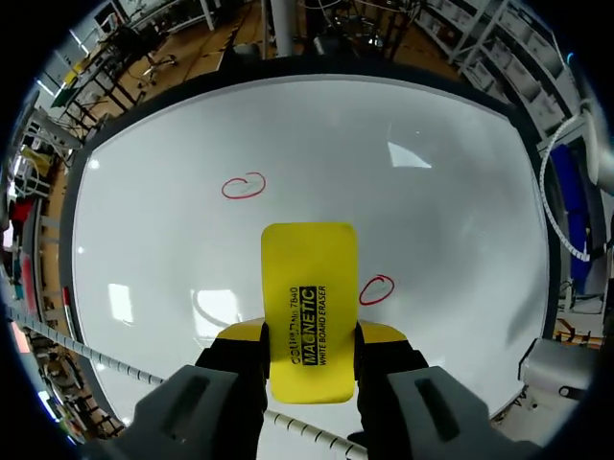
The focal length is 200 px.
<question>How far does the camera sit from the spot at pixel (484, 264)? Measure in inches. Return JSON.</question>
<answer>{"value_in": 6.7}</answer>
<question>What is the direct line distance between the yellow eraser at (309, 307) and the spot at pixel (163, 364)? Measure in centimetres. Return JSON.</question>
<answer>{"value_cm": 21.8}</answer>
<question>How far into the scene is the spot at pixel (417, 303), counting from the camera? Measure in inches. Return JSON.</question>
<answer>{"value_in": 6.5}</answer>
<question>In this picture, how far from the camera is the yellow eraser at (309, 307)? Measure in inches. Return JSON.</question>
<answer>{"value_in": 3.5}</answer>
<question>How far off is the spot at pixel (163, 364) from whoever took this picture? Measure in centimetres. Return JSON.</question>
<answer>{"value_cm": 15.0}</answer>
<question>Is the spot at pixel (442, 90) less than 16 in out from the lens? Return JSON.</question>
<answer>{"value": true}</answer>
